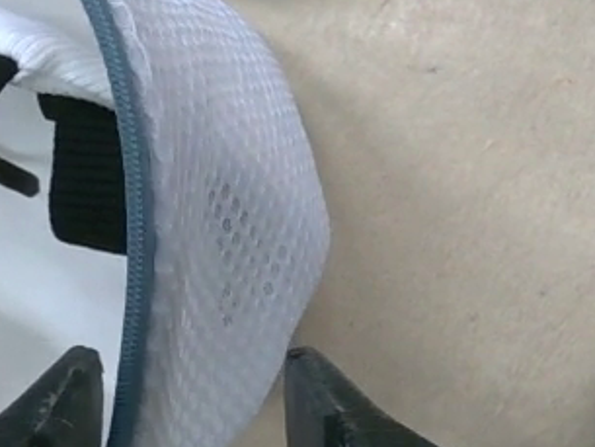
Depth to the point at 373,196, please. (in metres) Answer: The depth is 0.246 m.
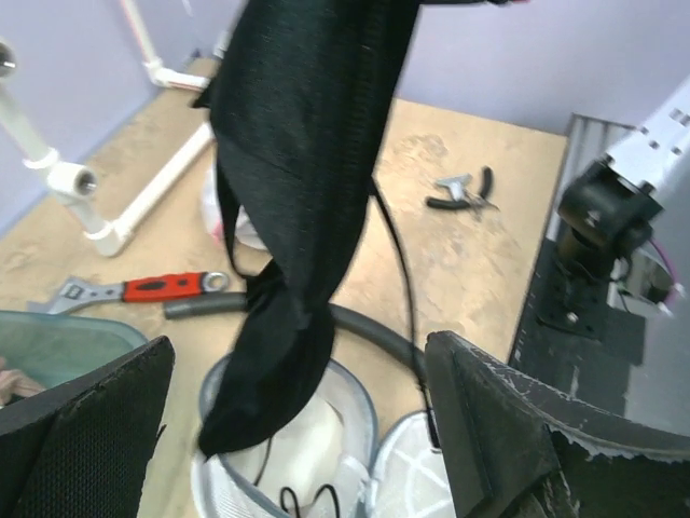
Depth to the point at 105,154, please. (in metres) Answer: The depth is 0.754 m.
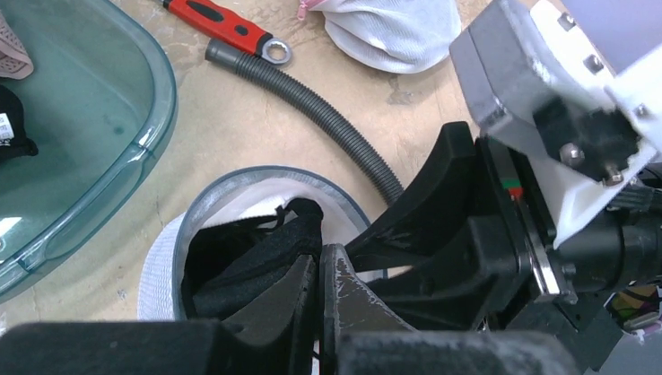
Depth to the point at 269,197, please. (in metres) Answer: The depth is 0.243 m.
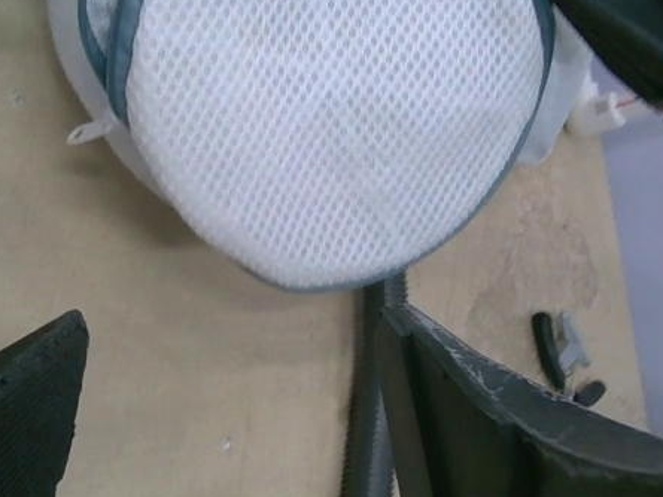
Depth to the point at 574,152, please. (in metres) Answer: The depth is 0.640 m.
